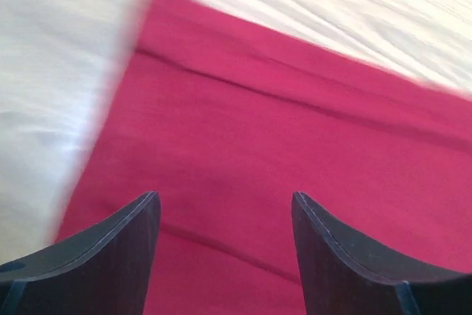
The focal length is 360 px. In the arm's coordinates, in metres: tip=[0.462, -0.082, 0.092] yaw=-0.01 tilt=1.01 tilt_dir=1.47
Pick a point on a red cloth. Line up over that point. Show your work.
Red cloth: pixel (234, 115)
Going straight down, the gripper lands at: (213, 201)
Offset right in the picture ≈ 0.013 m
Offset up in the picture ≈ 0.055 m
Picture right, in the arm's axes = (cos(yaw), sin(yaw)) = (cos(-0.01), sin(-0.01)) = (1.000, -0.010)
Picture up, in the arm's axes = (-sin(yaw), cos(yaw)) = (0.010, 1.000)
Move = offset right · picture right + offset up · picture up = 0.013 · (1.000, -0.010) + 0.055 · (0.010, 1.000) = (0.014, 0.055) m
Target = tip + move = (0.462, -0.082) + (0.014, 0.055) = (0.476, -0.027) m
Distance to move = √(0.014² + 0.055²) = 0.057 m
Lined up already (within 0.02 m)? 0.057 ≥ 0.02, so no
